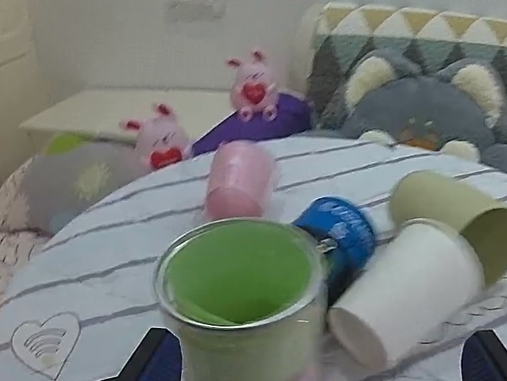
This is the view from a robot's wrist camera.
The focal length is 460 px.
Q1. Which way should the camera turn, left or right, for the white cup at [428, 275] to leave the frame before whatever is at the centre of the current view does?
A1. left

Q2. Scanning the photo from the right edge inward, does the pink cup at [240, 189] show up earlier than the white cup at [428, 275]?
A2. no

